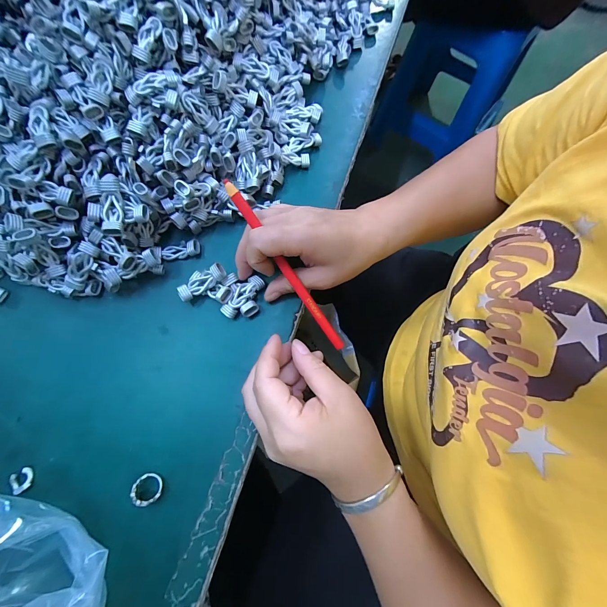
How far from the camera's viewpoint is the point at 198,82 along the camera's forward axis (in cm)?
27.8

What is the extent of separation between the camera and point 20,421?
238 mm

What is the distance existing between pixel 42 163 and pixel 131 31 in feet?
0.437

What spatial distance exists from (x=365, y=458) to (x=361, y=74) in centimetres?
42.1

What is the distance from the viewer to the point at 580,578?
0.363ft

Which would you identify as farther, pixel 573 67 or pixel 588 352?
pixel 573 67

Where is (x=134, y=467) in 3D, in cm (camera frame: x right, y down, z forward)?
(-13.0, 12.6, 22.6)

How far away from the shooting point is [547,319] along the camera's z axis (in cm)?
15.7

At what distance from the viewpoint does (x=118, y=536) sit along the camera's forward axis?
0.213 metres

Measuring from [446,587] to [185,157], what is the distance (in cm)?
36.7

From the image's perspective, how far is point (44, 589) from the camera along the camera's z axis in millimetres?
170

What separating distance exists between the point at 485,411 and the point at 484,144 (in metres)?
0.244

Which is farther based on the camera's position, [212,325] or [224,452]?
[212,325]

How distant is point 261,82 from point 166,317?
25.7 cm

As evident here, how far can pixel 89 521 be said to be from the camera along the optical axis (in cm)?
21.2

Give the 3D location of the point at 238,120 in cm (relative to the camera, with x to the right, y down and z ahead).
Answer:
(-6.5, -18.5, 29.6)

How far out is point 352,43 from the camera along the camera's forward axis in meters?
0.362

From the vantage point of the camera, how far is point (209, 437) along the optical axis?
237 millimetres

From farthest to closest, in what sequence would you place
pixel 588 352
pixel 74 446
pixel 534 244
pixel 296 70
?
pixel 296 70
pixel 74 446
pixel 534 244
pixel 588 352

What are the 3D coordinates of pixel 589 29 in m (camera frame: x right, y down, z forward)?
(1.231, -1.181, 1.262)

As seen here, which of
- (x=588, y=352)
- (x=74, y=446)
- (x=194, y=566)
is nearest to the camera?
(x=588, y=352)

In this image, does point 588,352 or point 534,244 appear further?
point 534,244

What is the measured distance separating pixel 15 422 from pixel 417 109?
1.594m
